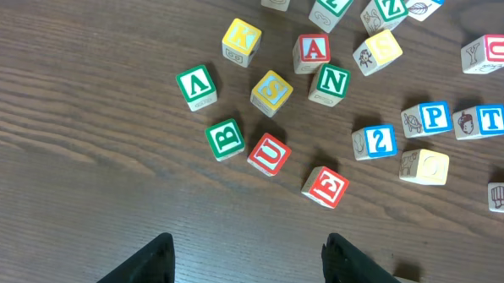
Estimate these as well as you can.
Query: Before approaching the yellow-topped cube @ x=241, y=40, how far must I move horizontally and vertically to be lined up?
Result: left by 0.2 inches; up by 2.1 inches
Query: How far forward, along the gripper's axis, is the red-edged block @ x=271, y=152 from the tips of the jaws?
Result: around 6.3 inches
Query: how far the yellow-faced cube @ x=273, y=89 from gripper fingers
Result: around 7.6 inches
Query: how much distance between gripper fingers and the red-lettered cube @ x=325, y=185
Result: around 6.9 inches
